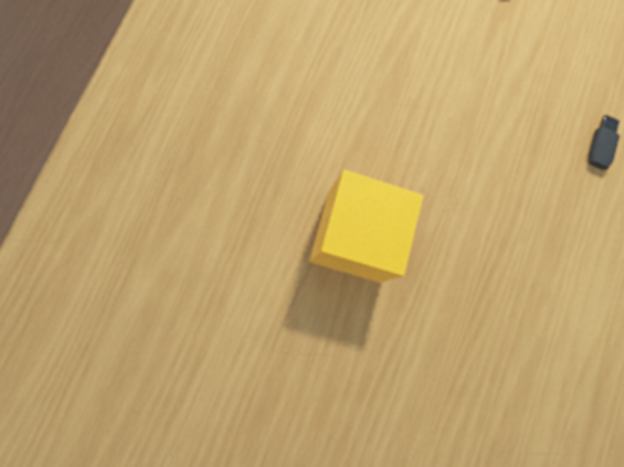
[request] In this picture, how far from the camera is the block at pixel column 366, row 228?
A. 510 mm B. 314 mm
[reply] B
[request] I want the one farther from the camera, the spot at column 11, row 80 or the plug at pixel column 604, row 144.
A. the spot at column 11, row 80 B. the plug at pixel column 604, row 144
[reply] A
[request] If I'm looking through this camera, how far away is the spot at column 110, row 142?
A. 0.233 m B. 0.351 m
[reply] B
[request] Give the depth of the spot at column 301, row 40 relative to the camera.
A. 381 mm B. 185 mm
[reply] A
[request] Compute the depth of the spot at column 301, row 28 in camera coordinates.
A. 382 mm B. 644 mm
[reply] A
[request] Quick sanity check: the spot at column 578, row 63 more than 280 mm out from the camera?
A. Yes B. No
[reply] A
